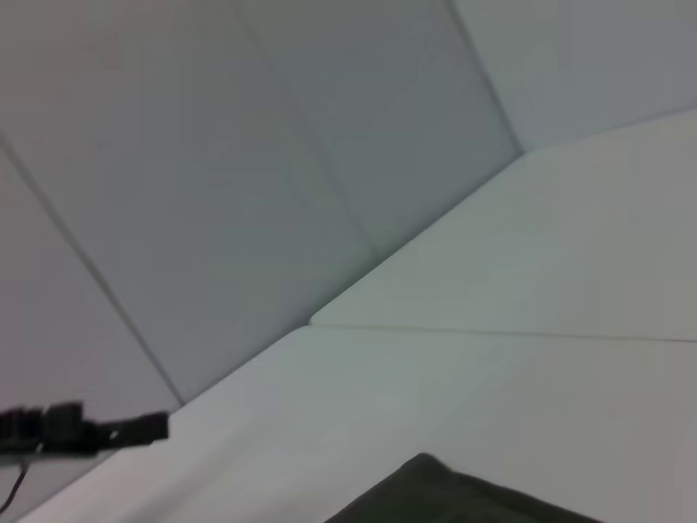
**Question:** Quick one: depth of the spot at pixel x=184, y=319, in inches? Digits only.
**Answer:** 34.6

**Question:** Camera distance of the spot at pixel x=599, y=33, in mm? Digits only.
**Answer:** 1043

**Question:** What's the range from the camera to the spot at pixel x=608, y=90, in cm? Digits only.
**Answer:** 108.5

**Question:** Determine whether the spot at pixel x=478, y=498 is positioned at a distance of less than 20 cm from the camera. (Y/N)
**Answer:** N

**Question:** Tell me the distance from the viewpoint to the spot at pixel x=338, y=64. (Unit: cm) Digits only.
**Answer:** 106.2

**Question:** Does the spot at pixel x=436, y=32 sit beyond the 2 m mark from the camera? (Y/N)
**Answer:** N

